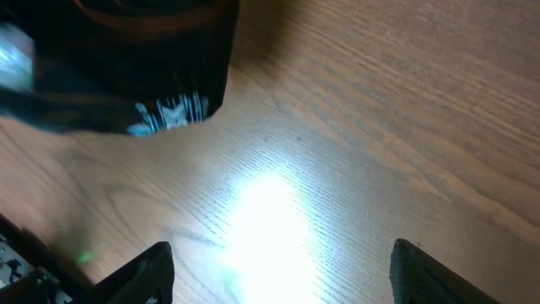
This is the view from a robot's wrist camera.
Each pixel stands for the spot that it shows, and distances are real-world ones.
Prompt: how far is it the spot at <179, 177> to the spot at <313, 184>
Response: 17.6 centimetres

Prompt: Taking 20 centimetres as the threshold, is the spot at <179, 177> beyond it from the camera? Write 1 for yes and 0 for no.
Response: 1

Prompt: Say the depth of the spot at <134, 184>.
Response: 44.2 centimetres

Prompt: Could you estimate how far the spot at <418, 81> is from the camera?
Response: 29.9 centimetres

Prompt: what is distance of the spot at <10, 147> to the camera
Response: 52.2 centimetres

Prompt: I need the actual distance from the spot at <335, 22> to the spot at <81, 221>, not the on-screen one.
Response: 45.4 centimetres

Prompt: What's the depth of the spot at <335, 22> in this frame?
Response: 31.9 centimetres

